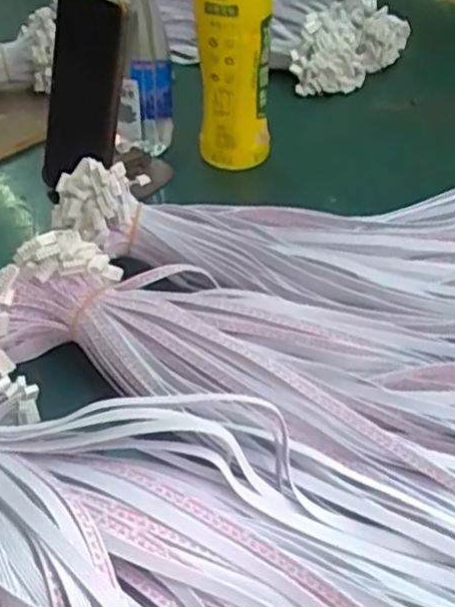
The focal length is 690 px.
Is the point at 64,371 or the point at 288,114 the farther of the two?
the point at 288,114

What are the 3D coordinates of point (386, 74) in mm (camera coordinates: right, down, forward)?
(185, -267, 781)

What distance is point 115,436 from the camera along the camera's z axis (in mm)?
337

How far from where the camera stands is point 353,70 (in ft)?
2.430

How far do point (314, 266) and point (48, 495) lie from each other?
0.752ft

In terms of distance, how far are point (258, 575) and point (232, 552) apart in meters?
0.015

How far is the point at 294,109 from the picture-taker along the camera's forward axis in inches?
28.63

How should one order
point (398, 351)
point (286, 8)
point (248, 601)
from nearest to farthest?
point (248, 601)
point (398, 351)
point (286, 8)

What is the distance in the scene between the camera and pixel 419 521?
0.335 m

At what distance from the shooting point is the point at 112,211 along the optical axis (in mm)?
468

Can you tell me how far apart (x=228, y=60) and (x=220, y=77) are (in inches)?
0.71

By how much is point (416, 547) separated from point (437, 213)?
0.290 metres

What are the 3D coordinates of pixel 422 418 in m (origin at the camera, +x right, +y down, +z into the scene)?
(0.106, 0.063, 0.373)

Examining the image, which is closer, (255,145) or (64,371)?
(64,371)

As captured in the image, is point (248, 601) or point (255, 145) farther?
point (255, 145)

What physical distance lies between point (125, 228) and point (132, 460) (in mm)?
181

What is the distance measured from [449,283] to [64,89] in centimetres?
36.9

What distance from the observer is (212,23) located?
0.537 metres

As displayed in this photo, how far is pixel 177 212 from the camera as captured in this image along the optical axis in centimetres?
49.8

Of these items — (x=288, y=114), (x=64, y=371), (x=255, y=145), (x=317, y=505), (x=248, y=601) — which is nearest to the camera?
(x=248, y=601)

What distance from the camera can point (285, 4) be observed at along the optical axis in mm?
858

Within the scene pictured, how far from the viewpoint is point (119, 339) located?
40.1cm

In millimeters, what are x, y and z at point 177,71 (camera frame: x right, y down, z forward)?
(-59, -277, 812)
